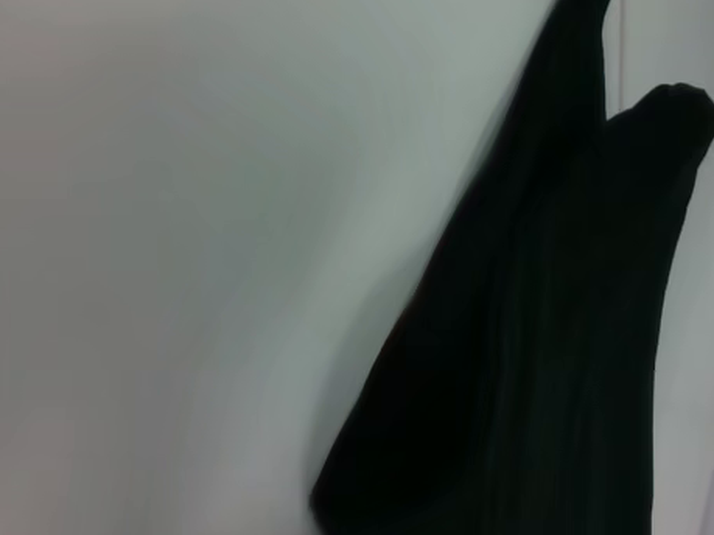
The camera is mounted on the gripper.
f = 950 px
(1) Find the depth of the bench at (139,232). Use mm. Tell me briefly.
Solution: About 120 mm.
(2) Is the separation between point (291,246) and the camera under 200 mm?
Solution: yes
(3) Which has the larger distance to the camera, point (168,128) or point (408,22)? Answer in a sentence.
Solution: Point (408,22), it's more distant.
(4) Camera distance of point (405,285) (mm)? Tell me briefly.
Solution: Roughly 203 mm from the viewpoint.
